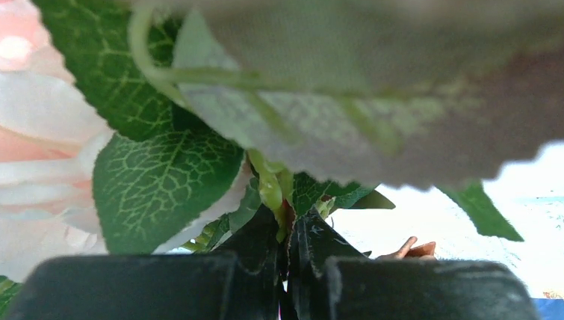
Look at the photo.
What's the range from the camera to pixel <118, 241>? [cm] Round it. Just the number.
7
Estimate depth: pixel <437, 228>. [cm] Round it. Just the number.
53
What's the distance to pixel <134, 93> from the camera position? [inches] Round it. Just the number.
3
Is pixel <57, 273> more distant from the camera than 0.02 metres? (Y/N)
Y
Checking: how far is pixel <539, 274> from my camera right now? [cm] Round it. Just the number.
46
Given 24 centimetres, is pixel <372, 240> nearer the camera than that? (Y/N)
N
